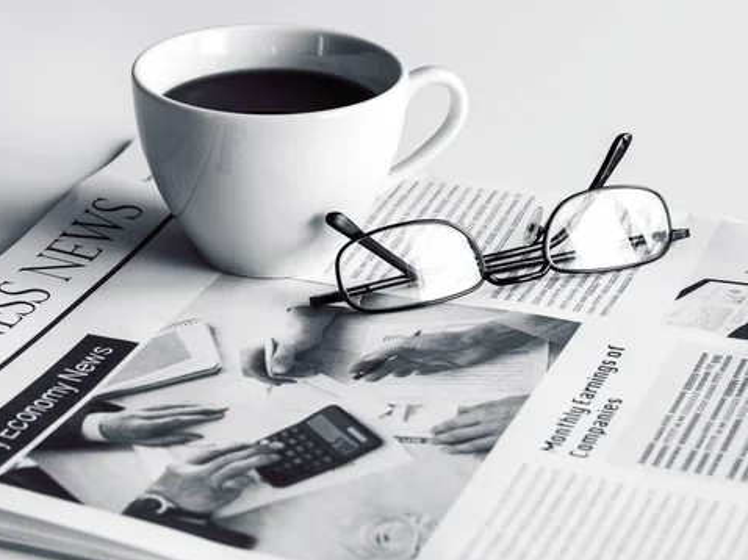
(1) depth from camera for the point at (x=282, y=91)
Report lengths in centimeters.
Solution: 76.4 cm
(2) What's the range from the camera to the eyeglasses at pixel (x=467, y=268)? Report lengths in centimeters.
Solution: 75.3 cm
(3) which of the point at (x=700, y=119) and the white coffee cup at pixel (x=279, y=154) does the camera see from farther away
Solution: the point at (x=700, y=119)
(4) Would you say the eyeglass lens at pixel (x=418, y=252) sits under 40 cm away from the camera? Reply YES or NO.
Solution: NO
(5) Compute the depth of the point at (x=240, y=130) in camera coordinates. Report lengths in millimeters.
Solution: 724 mm
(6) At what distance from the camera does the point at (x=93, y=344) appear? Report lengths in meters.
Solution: 0.720 m
